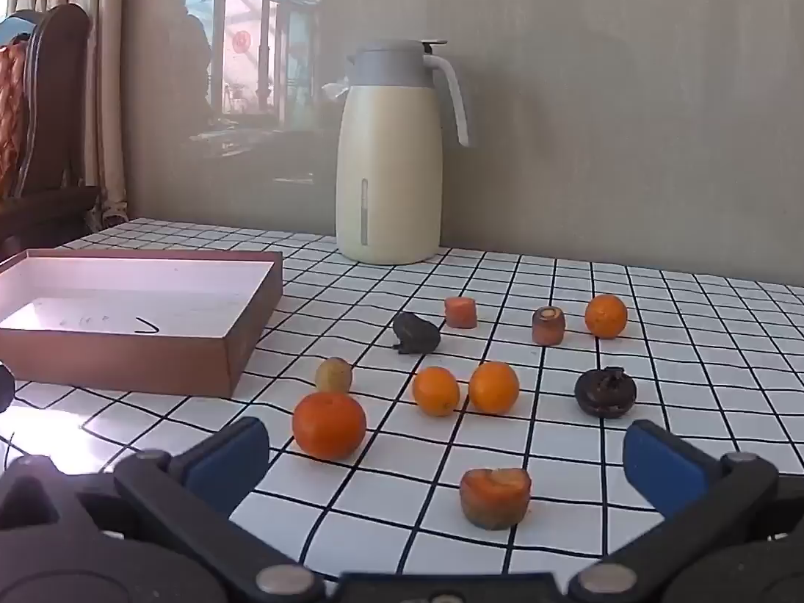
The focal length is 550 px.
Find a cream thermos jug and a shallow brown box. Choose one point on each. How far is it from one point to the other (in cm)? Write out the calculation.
Cream thermos jug: at (392, 159), depth: about 62.1 cm
Shallow brown box: at (95, 361), depth: about 34.0 cm
Difference in the image plane: about 28.1 cm
Depth difference = 62.1 - 34.0 = 28.1 cm
Straight-line distance = sqrt(difference in the image plane^2 + depth difference^2) = sqrt(28.1^2 + 28.1^2) = 39.7 cm
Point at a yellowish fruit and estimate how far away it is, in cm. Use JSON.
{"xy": [333, 374], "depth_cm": 36.2}
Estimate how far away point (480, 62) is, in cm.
69.1
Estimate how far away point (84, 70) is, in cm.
76.3
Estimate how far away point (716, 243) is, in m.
0.688
